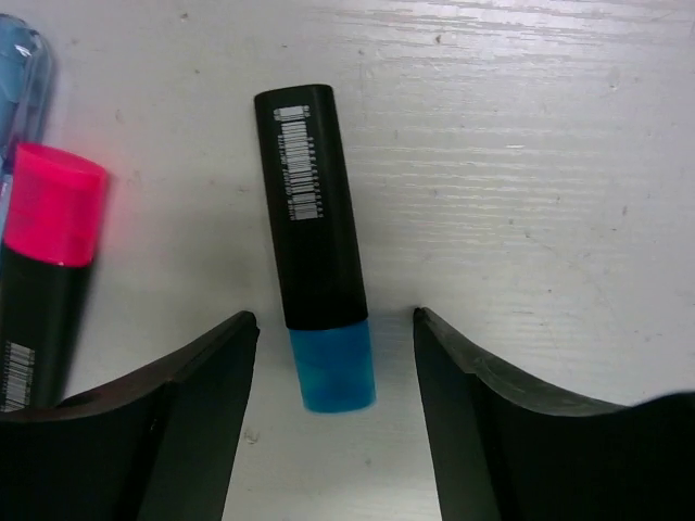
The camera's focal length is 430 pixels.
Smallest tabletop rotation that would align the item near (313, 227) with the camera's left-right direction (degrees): 83 deg
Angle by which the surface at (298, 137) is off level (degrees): 6 deg
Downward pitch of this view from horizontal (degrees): 74 deg
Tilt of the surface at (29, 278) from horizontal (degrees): 3 deg
